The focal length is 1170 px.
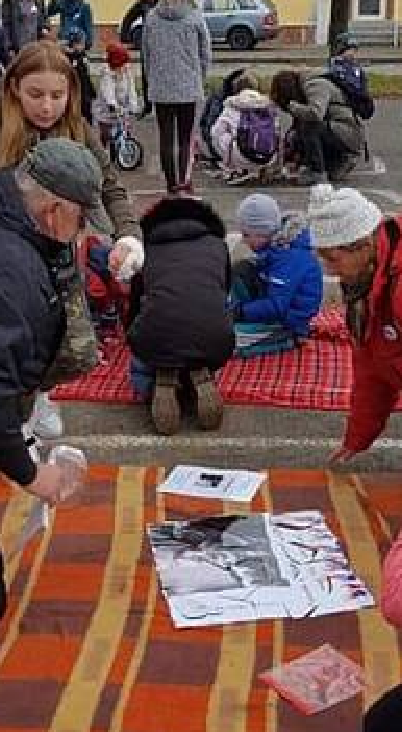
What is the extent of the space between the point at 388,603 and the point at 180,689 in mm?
815

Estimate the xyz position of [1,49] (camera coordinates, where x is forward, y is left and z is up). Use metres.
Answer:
(11.04, 1.90, 3.00)

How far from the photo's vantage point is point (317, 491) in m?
3.98

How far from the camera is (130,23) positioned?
1081cm

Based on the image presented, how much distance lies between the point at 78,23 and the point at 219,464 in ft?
34.0

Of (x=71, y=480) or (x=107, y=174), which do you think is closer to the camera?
(x=71, y=480)

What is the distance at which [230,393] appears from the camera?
197 inches

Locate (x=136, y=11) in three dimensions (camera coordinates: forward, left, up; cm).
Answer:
(1079, 60, 330)

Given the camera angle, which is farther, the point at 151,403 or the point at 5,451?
the point at 151,403

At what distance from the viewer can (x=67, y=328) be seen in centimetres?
311

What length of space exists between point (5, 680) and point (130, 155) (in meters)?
8.70

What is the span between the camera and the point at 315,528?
12.1ft

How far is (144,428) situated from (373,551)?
138 centimetres

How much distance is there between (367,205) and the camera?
328cm

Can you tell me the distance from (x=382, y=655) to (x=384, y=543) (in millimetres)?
632

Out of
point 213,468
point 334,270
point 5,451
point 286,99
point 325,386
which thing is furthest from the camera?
point 286,99

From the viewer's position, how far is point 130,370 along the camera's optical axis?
5.15 metres

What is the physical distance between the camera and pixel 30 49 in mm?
3798

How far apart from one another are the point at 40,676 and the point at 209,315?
78.8 inches

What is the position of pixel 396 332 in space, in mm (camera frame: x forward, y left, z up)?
(3359, -563, 97)

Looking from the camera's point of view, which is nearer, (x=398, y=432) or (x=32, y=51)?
(x=32, y=51)

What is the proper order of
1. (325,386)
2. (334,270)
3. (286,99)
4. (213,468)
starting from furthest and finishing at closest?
(286,99) > (325,386) > (213,468) > (334,270)

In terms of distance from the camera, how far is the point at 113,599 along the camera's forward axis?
3.28m
